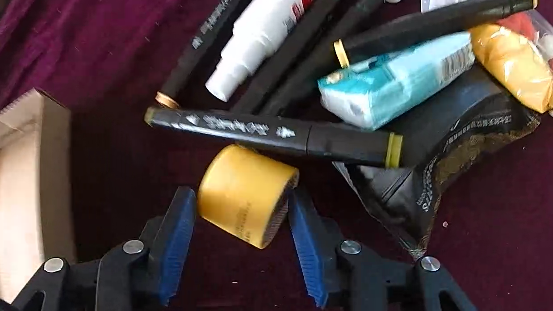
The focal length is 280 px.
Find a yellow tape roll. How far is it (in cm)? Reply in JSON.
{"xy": [245, 188], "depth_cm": 10.6}
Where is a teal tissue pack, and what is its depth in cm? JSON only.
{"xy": [369, 94], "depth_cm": 10.2}
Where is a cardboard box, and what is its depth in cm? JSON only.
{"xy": [11, 184], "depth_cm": 19.0}
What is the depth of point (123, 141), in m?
0.175
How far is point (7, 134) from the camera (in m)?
0.189
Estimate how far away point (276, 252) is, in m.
0.128
